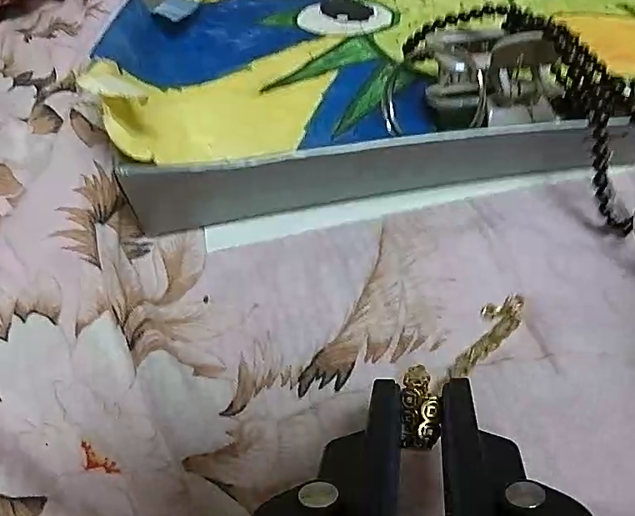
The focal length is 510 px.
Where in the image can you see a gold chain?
(492, 333)

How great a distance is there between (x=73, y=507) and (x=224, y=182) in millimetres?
111

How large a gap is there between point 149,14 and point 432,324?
8.08 inches

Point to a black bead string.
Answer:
[612, 153]

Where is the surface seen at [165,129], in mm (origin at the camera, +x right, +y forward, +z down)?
(-65, 203, -53)

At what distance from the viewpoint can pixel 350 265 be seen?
171mm

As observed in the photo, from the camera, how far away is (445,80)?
7.71 inches

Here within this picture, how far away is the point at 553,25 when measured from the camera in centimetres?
15.9

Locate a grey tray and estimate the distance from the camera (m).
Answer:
[329, 191], 0.178 m

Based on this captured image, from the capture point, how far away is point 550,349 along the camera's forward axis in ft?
0.473

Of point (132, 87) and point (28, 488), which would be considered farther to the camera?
point (132, 87)

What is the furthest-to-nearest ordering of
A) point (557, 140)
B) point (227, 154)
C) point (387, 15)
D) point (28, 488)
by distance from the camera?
1. point (387, 15)
2. point (227, 154)
3. point (557, 140)
4. point (28, 488)

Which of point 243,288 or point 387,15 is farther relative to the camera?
point 387,15

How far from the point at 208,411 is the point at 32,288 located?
88 mm

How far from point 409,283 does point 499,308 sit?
30 mm

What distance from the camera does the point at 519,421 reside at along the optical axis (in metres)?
0.131

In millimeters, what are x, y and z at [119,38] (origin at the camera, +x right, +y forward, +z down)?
(-89, 195, -92)

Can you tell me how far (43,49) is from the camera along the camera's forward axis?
288 mm

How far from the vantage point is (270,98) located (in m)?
0.227

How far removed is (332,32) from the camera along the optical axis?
258 mm
